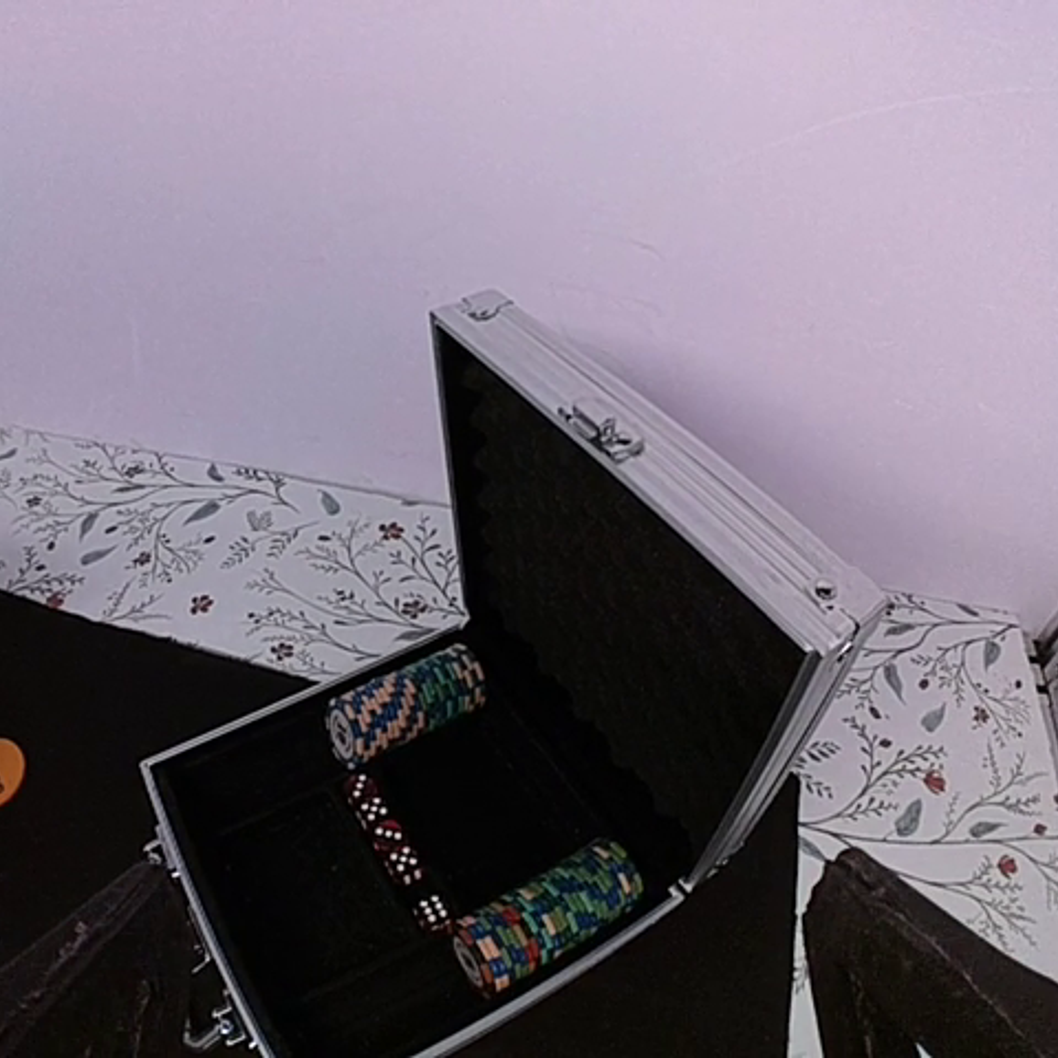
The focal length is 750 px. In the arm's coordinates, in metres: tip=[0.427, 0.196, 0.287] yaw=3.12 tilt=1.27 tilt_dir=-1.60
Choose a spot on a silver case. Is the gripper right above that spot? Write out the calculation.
Silver case: pixel (810, 594)
Spot straight below the gripper: below the image
Error right in the image ≈ 0.085 m
Error up in the image ≈ 0.090 m
Image right, in the arm's axes = (cos(yaw), sin(yaw)) = (cos(3.12), sin(3.12)) = (-1.000, 0.022)
Image up, in the arm's axes = (-sin(yaw), cos(yaw)) = (-0.022, -1.000)
Move = error right × image right + error up × image up = 0.085 × (-1.000, 0.022) + 0.090 × (-0.022, -1.000) = (-0.087, -0.088) m
New position = tip + move = (0.427, 0.196) + (-0.087, -0.088) = (0.340, 0.108) m
Distance to move = √((-0.087)² + (-0.088)²) = 0.124 m
Lined up (within 0.02 m)? 0.124 ≥ 0.02, so no
